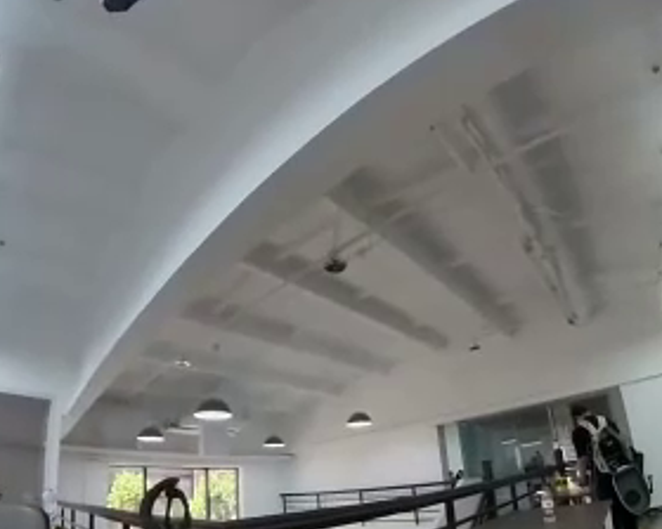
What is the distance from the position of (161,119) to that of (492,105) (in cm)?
245.1

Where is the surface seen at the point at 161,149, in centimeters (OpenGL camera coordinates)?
(-140.4, 100.6, -303.5)

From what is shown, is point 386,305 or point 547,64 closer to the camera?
point 547,64

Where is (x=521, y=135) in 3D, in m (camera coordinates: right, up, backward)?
(1.488, 1.125, -2.763)

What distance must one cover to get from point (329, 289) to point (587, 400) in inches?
179.38

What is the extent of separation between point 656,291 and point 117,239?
755.6cm

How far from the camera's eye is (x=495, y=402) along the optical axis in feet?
18.023

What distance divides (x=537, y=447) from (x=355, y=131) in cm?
618.9

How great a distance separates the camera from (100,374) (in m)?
2.901

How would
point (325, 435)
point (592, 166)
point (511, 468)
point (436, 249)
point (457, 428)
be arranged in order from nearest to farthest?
point (592, 166), point (436, 249), point (511, 468), point (457, 428), point (325, 435)

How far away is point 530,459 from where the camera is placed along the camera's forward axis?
493.8 centimetres

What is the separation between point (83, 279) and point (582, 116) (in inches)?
220.19

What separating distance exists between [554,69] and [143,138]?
3096 millimetres

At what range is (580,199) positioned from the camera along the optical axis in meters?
3.263

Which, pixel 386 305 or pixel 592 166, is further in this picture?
pixel 386 305

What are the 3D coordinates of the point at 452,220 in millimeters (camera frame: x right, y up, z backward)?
(1283, 507, -3819)

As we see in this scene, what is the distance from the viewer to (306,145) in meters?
1.249

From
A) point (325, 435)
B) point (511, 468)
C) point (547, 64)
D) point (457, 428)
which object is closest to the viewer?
point (547, 64)

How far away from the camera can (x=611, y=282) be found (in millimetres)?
4398

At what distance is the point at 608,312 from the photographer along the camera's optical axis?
5.024m

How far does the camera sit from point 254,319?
5.579 meters

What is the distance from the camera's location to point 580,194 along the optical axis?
126.47 inches

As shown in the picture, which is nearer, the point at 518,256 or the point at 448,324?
the point at 518,256
